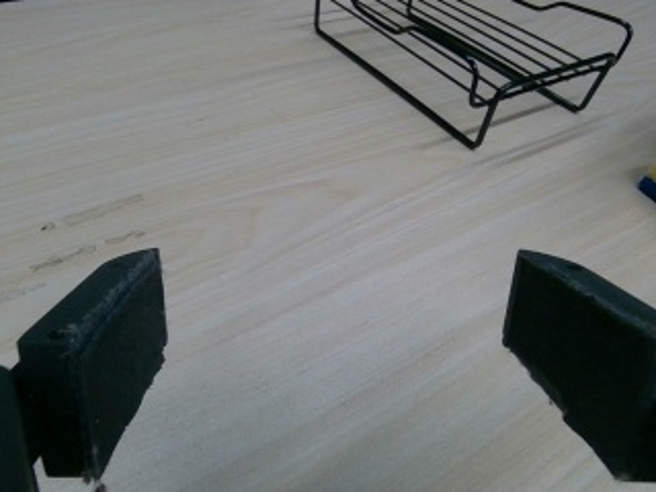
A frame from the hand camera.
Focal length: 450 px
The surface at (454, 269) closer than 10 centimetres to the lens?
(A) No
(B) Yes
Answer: A
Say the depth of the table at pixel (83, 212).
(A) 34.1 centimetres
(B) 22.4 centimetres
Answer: B
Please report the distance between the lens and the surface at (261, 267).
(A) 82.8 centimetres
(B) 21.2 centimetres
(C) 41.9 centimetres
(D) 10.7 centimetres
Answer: B
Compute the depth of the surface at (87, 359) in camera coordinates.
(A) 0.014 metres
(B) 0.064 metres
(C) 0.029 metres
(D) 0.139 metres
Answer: B
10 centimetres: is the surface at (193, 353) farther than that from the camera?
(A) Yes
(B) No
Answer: A
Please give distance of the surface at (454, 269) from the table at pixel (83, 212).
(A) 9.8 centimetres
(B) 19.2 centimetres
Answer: B
